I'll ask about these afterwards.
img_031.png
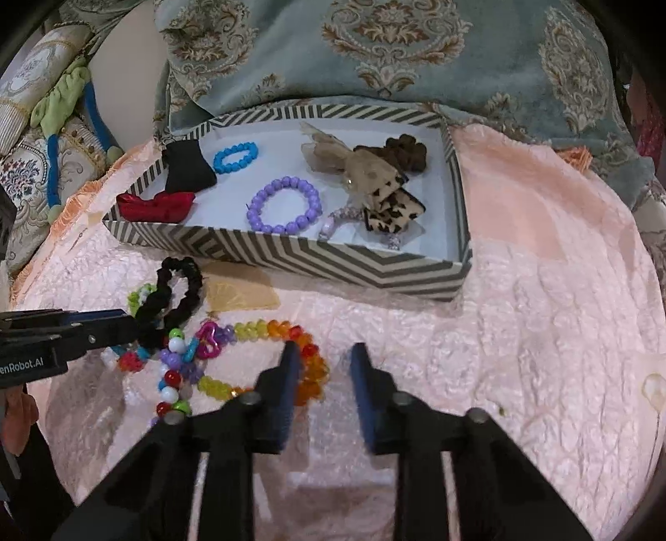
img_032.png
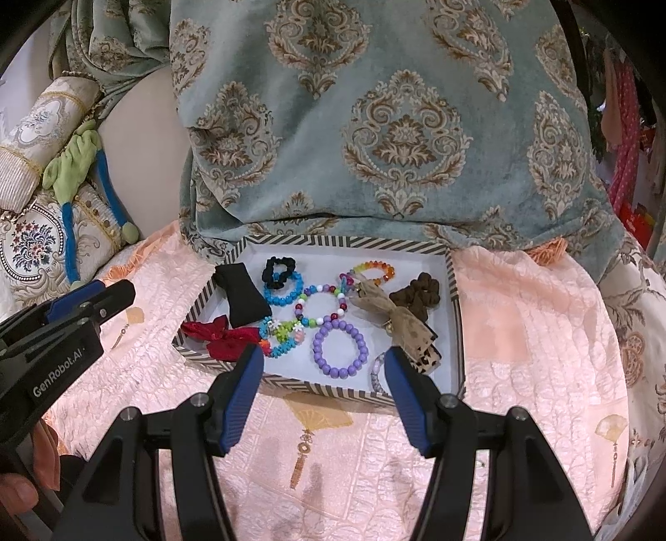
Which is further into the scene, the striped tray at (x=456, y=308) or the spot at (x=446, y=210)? spot at (x=446, y=210)
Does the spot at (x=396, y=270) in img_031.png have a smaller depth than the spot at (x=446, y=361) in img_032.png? yes
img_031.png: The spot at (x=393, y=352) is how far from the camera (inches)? 4.7
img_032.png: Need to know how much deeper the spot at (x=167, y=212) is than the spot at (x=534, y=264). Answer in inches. 13.9
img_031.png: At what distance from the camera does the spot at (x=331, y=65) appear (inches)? 9.8
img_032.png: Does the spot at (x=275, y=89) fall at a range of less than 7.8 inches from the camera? no
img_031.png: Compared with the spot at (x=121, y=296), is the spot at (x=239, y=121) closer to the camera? no
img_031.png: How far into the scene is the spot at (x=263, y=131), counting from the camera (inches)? 11.7
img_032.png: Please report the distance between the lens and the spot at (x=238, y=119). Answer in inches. 14.9
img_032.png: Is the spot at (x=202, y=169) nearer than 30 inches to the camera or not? yes
